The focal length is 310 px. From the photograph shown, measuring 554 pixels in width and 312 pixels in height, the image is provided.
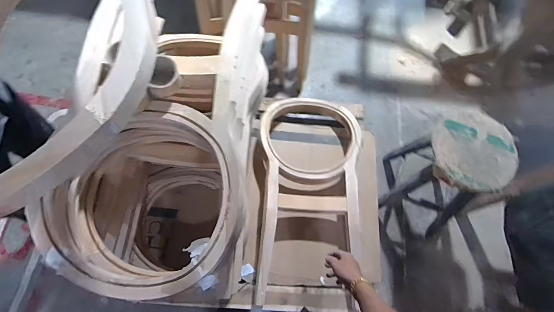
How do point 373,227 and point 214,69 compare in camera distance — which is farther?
point 373,227

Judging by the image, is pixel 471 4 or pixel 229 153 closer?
pixel 229 153

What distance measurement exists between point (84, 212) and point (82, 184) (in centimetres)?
7.6

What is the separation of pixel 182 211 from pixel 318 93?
38.00 inches

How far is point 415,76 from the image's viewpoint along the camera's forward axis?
1.869 m

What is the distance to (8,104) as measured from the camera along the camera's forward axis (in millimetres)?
772

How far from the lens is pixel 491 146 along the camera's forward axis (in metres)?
1.059

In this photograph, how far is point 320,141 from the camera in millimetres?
1577

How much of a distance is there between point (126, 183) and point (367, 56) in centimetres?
155.1

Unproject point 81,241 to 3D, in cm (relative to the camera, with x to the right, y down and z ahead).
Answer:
(-49.0, 21.4, 76.2)

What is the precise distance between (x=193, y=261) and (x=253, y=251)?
0.678 meters

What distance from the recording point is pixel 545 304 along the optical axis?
976 millimetres

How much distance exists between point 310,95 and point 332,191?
2.114 feet

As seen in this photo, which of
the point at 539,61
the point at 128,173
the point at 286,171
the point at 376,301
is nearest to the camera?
the point at 376,301

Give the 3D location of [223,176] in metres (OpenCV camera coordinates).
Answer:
(-0.121, 0.047, 0.699)

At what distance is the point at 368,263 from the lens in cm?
135.2

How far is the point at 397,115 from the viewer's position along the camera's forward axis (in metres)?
1.727

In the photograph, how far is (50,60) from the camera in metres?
1.760

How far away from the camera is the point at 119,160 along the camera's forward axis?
898 mm

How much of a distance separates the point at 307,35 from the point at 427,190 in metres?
0.966

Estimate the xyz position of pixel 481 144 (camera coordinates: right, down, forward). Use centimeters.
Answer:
(69.4, -3.7, 106.9)

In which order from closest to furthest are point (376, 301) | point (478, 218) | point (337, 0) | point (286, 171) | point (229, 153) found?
point (376, 301), point (229, 153), point (286, 171), point (478, 218), point (337, 0)

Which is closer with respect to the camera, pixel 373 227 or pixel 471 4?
pixel 373 227
